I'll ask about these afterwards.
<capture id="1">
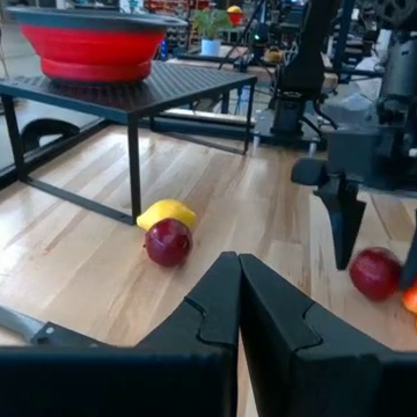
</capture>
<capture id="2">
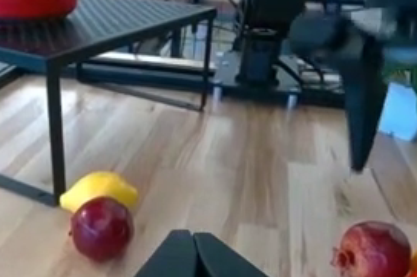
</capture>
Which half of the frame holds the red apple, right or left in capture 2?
Left.
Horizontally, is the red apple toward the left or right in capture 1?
Right.
